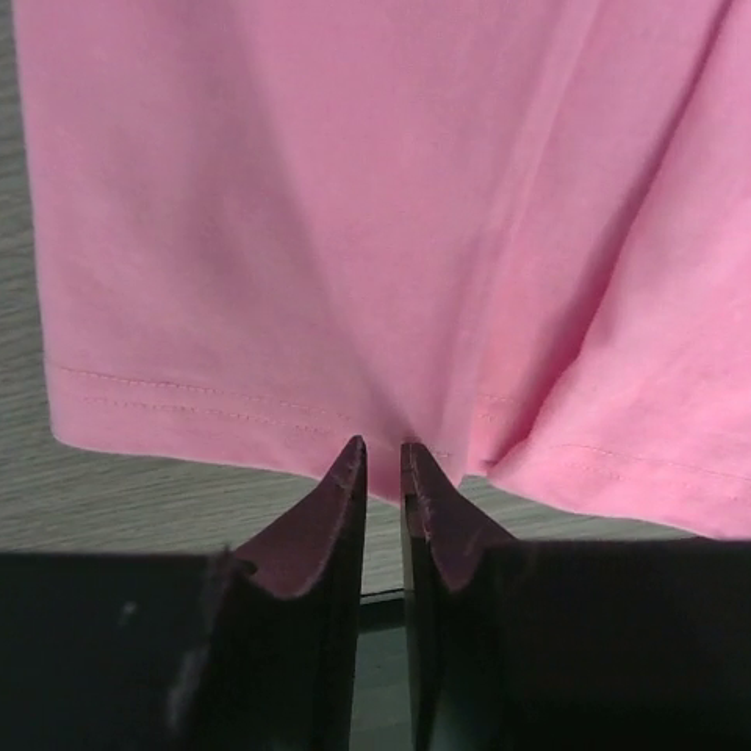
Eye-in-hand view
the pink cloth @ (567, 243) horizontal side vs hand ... Right
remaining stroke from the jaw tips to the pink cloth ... 3.6 cm
